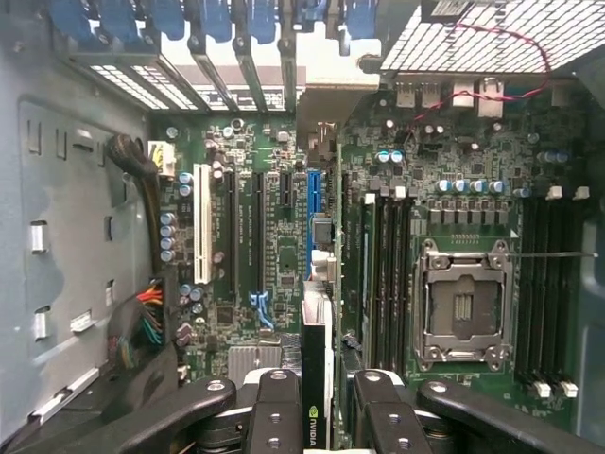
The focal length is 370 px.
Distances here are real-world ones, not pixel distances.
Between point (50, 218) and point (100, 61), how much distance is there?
7.7 cm

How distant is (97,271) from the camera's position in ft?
0.687

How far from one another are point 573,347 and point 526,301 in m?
0.053

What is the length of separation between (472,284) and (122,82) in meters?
0.271

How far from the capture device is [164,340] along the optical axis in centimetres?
26.0

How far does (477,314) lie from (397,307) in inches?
2.47

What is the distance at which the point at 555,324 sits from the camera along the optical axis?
286mm

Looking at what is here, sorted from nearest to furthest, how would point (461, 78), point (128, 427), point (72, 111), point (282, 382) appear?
point (128, 427)
point (282, 382)
point (72, 111)
point (461, 78)

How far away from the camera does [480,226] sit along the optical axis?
28.2 centimetres

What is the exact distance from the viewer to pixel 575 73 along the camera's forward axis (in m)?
0.231

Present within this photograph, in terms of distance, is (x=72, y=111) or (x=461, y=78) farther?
(x=461, y=78)

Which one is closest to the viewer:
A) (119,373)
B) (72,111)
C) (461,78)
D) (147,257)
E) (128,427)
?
(128,427)

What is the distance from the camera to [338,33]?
16.4 cm

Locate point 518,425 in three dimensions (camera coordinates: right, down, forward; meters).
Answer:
(0.049, 0.044, 0.083)

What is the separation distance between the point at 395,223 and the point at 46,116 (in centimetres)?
22.0

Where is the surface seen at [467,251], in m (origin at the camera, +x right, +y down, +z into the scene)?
(0.126, 0.015, 0.283)

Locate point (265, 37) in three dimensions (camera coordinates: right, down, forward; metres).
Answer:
(-0.016, -0.084, 0.159)

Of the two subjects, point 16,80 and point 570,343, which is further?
point 570,343

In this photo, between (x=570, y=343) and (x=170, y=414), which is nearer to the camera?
(x=170, y=414)

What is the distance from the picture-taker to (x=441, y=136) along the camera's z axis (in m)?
0.276

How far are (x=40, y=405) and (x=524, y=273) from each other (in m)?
0.312

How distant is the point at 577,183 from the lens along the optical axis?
0.905 ft

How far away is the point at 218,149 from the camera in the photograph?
276 mm
